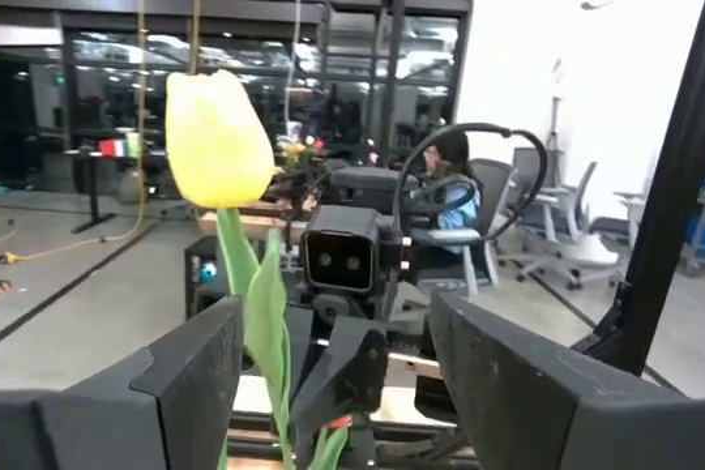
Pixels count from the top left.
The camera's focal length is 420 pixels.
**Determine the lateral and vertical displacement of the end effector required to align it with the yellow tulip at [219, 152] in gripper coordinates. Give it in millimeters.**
36mm to the left, then 36mm up

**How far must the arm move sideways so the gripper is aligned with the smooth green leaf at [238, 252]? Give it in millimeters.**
35mm to the left

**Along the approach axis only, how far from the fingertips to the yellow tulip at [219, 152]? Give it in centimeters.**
approximately 3.4cm

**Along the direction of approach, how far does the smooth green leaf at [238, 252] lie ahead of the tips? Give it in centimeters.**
approximately 5.4cm

